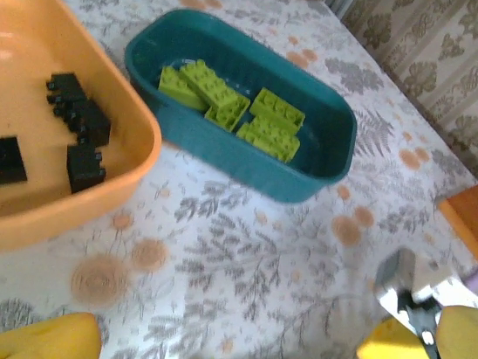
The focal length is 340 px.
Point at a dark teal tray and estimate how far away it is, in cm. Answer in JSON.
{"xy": [183, 36], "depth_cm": 39.1}
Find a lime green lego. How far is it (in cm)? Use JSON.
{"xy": [174, 86], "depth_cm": 36.9}
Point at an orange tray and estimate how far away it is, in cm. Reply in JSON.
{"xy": [32, 37], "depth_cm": 33.2}
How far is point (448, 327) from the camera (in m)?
0.09
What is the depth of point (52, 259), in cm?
25.2
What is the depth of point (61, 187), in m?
0.28
